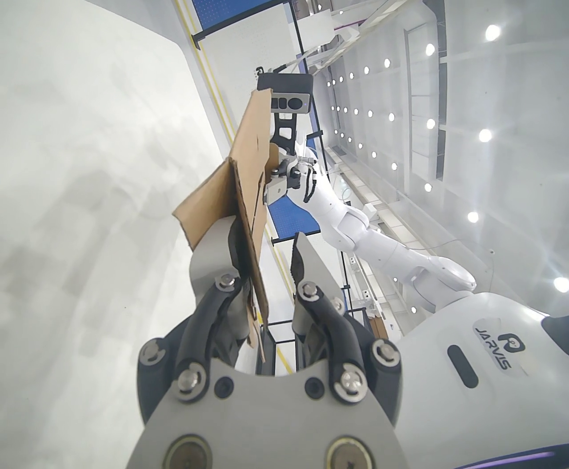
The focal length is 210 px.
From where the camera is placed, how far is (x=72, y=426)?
14.3 centimetres

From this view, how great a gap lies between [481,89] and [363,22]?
10.019ft

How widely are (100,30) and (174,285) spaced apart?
0.36 metres

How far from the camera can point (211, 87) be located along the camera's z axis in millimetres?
2502

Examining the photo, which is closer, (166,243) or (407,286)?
(166,243)

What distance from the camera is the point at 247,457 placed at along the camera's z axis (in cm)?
4.5

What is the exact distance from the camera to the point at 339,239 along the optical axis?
552 mm

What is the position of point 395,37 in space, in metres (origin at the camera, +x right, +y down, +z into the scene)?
(2.640, -4.286, 4.182)

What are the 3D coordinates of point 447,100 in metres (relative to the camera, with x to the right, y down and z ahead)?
(3.206, -2.509, 3.624)

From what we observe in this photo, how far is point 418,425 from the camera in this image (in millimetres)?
320

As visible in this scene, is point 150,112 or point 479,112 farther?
point 479,112

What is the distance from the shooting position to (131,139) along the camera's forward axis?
280mm

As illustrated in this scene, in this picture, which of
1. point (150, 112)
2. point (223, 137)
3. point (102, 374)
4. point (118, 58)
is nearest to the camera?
point (102, 374)

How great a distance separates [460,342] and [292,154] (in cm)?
42.1

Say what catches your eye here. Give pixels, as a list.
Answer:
- carton [252, 146]

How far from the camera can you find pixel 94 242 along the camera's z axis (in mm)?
202

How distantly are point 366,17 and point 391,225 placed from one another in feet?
15.71

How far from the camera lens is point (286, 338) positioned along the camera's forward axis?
276.0 centimetres
